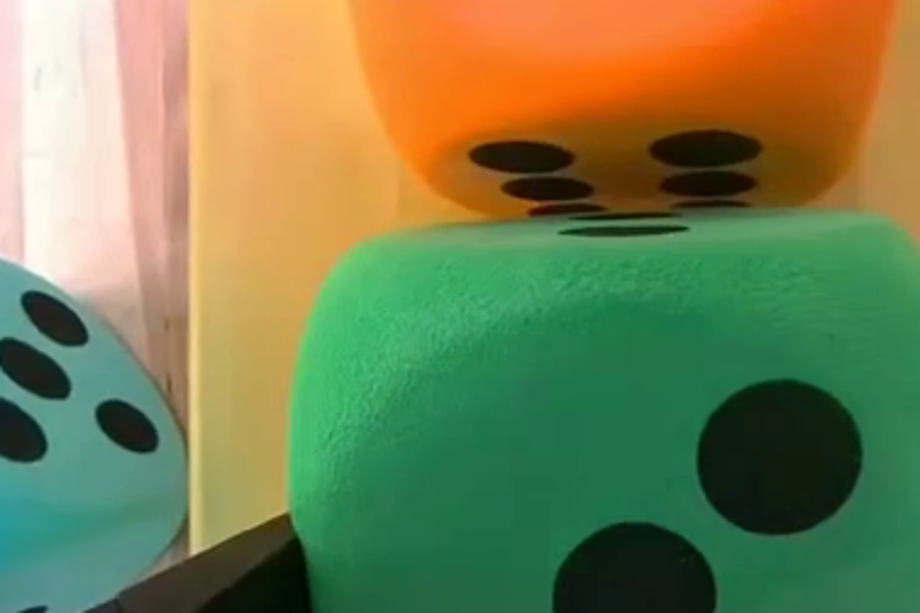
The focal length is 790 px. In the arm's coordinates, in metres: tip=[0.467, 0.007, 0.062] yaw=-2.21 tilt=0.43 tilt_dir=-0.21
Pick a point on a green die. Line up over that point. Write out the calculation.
Green die: at (635, 494)
Going straight down, the gripper lands at: (629, 529)
Gap right in the picture ≈ 0.004 m
Gap up in the picture ≈ 0.007 m
Picture right, in the arm's axes = (cos(yaw), sin(yaw)) = (cos(-2.21), sin(-2.21)) = (-0.597, -0.803)
Picture up, in the arm's axes = (-sin(yaw), cos(yaw)) = (0.803, -0.597)
Move = gap right × picture right + gap up × picture up = 0.004 × (-0.597, -0.803) + 0.007 × (0.803, -0.597) = (0.003, -0.007) m
New position = tip + move = (0.467, 0.007) + (0.003, -0.007) = (0.470, 0.000) m
Length of the move = √(0.003² + (-0.007)²) = 0.008 m
Lined up already (within 0.02 m)? 0.008 < 0.02, so yes
